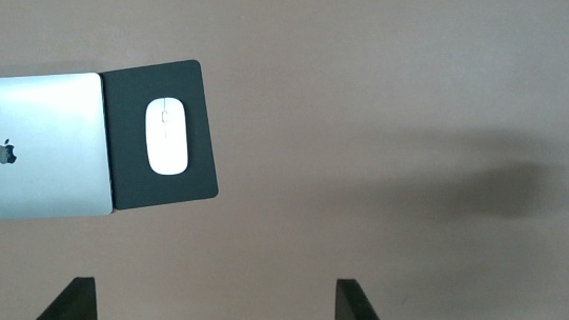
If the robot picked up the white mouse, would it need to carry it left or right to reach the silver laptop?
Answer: left
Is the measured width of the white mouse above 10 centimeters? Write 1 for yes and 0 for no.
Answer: 0
